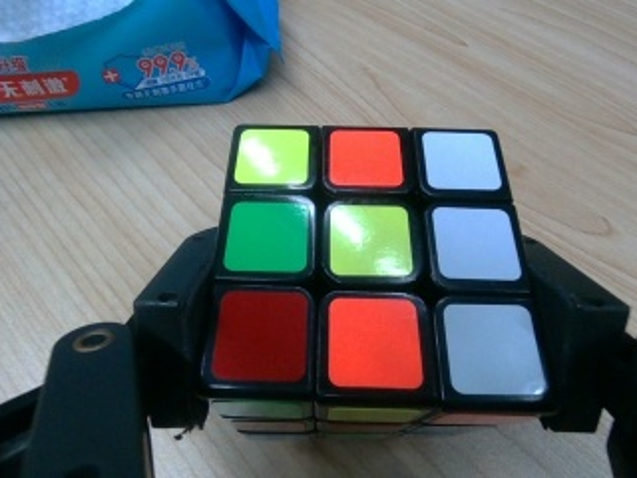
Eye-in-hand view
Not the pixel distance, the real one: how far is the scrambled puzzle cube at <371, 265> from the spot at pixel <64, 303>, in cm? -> I'd say 13.3 centimetres.
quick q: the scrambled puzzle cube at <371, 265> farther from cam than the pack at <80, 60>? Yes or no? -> No.
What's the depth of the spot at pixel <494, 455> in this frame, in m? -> Roughly 0.128 metres from the viewpoint.
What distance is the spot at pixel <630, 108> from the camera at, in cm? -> Roughly 21.4 centimetres from the viewpoint.
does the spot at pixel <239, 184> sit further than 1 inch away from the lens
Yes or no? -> Yes.
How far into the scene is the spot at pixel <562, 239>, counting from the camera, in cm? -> About 17.1 centimetres.
